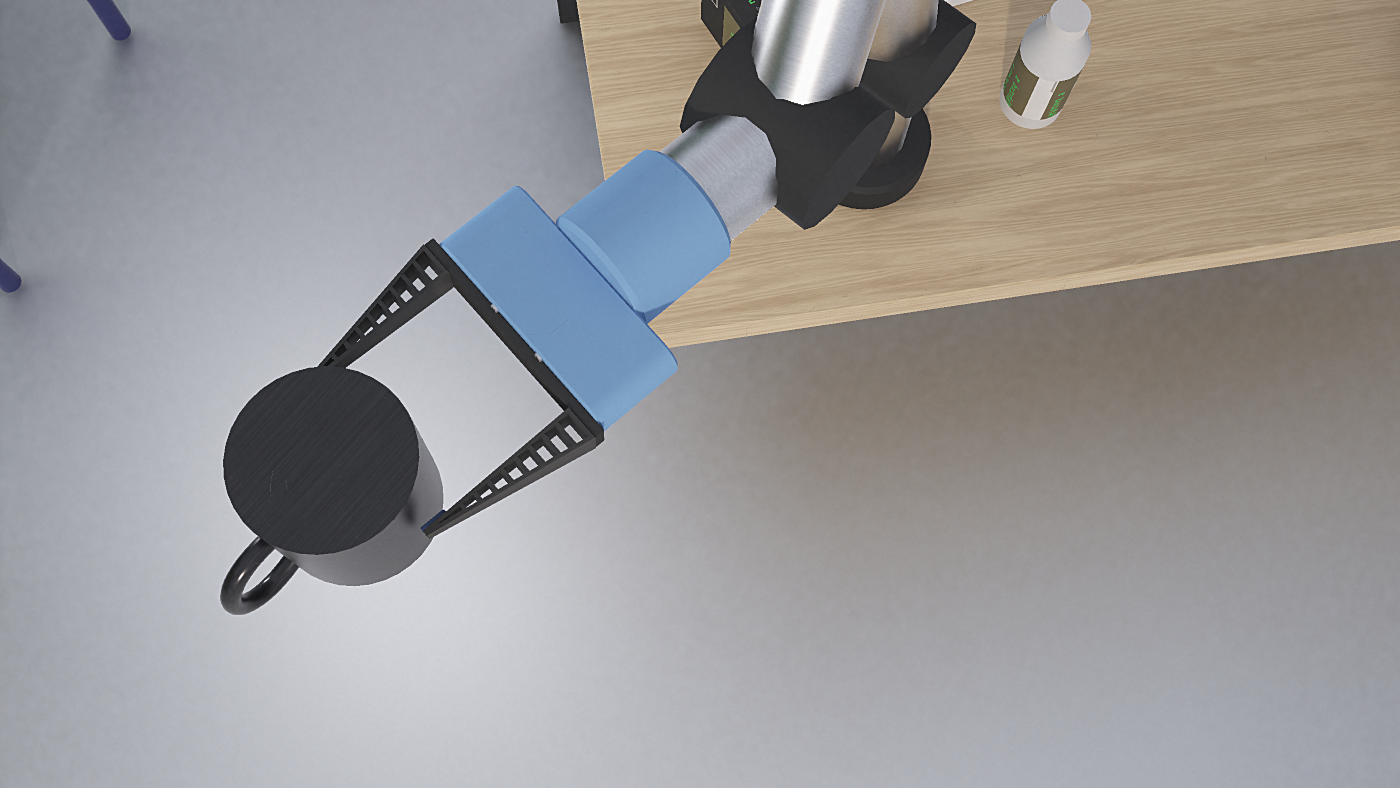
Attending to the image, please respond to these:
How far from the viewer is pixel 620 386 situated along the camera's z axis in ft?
2.39

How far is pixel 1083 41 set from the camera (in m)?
1.09

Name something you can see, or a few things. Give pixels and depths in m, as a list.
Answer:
- bottle (1047, 65): 1.100 m

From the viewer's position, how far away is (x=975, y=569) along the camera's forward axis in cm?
179.4

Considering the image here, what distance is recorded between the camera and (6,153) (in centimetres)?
194.2

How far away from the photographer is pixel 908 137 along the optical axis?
1.14 meters

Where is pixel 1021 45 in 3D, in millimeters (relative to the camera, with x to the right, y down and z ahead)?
(244, -265, 1119)

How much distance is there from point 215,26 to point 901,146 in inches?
48.52

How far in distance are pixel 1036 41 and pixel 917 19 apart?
0.21m

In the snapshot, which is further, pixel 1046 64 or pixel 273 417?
pixel 1046 64

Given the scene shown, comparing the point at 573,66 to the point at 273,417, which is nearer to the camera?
the point at 273,417

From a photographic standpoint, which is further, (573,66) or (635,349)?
(573,66)

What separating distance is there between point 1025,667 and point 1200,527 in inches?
11.23

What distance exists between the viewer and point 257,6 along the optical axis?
201.6cm

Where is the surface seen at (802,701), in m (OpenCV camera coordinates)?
(0.121, 0.364, 1.742)

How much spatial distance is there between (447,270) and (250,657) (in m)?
1.15

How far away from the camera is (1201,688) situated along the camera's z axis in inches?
69.06

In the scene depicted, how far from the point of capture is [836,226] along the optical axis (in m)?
1.16
